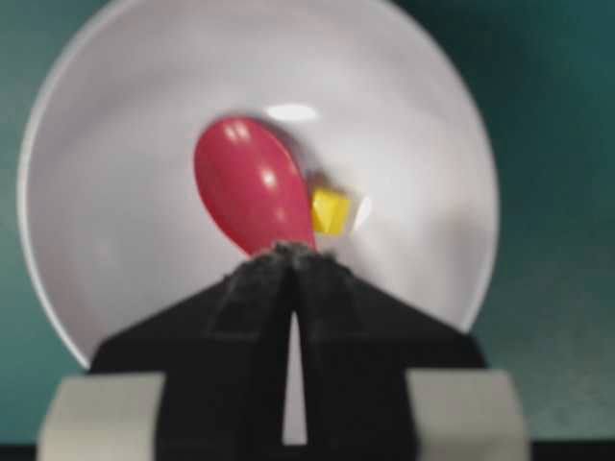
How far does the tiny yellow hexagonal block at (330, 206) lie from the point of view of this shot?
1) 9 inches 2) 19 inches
1)
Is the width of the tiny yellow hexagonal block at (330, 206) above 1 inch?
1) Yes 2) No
2)
